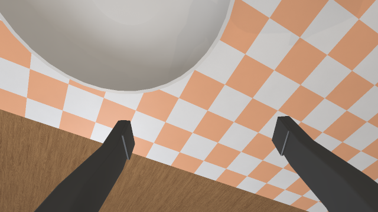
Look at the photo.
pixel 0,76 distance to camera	8.0 inches
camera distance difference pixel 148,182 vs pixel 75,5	53.9 inches
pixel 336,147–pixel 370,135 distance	1.7 inches
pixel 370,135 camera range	10.2 inches
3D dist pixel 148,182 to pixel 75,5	61.2 inches
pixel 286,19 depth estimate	7.1 inches
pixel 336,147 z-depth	10.6 inches
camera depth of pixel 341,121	9.6 inches
